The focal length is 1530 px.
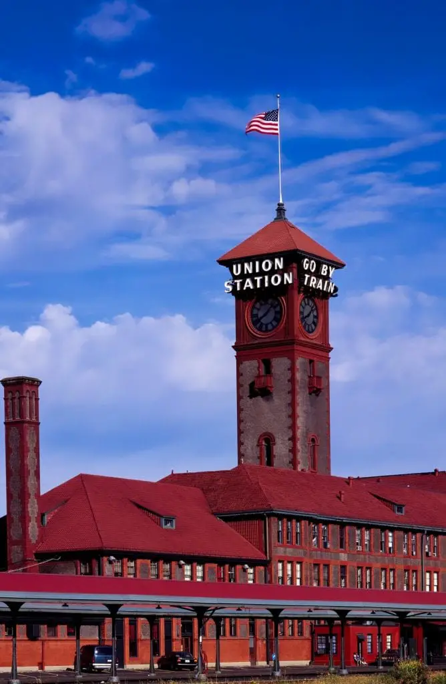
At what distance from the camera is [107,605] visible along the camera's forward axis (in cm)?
7338

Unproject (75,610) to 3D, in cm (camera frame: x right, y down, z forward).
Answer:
(-709, 1288, 7350)

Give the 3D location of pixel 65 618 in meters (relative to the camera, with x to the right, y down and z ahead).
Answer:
(-8.08, 14.18, 78.75)

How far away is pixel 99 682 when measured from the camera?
2817 inches

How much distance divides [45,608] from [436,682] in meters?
19.2

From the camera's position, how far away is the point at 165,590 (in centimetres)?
7694

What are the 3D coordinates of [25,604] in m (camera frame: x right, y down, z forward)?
(-9.67, 12.83, 74.88)

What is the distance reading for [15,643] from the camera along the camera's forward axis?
7138 centimetres

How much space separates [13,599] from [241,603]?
16.1m

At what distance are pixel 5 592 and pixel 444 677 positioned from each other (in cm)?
1998

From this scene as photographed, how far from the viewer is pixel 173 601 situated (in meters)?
76.0

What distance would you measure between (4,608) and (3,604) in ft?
0.63

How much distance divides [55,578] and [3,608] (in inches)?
106

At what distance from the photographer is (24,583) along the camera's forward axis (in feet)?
224

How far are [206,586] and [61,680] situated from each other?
9.24m

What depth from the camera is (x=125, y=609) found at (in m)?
78.4

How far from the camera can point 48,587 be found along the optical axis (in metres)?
69.8

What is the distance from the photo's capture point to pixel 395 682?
66.9 m
